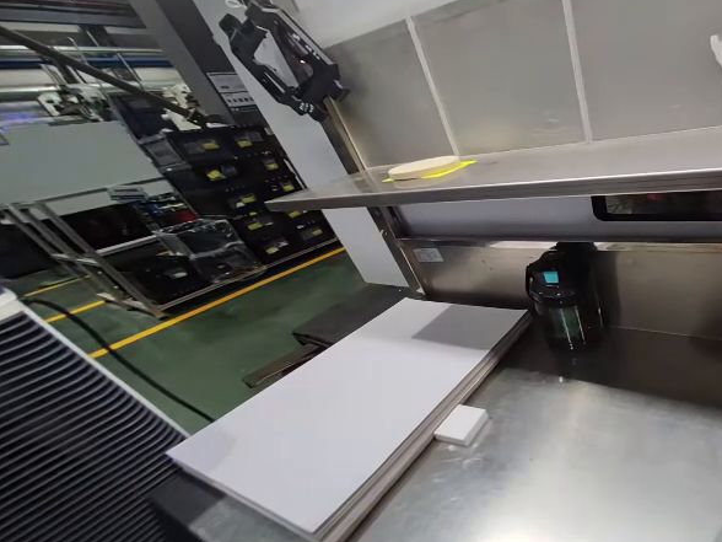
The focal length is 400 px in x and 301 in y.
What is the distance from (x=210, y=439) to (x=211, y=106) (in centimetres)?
461.4

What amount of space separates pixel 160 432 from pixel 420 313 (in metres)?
0.438

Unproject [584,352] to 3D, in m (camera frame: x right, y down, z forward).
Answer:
(0.376, 0.195, 0.631)

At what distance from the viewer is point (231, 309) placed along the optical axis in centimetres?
422.0

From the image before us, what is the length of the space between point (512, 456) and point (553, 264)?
0.343 m

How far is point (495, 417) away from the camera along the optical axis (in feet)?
1.783

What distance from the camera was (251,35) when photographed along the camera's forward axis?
713mm

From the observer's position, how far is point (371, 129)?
27.81 inches

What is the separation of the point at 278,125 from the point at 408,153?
1.159 ft

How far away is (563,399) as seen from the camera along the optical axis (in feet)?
1.689

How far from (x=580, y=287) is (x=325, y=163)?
57.3cm

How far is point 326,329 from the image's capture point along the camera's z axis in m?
2.161

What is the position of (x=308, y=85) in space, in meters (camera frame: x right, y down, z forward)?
(-0.073, -0.384, 0.712)

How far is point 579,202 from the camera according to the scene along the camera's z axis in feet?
1.827

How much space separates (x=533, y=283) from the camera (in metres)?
0.574

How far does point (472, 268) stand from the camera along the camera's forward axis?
779mm

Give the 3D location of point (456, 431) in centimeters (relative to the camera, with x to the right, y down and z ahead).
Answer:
(11.9, 28.2, 53.1)
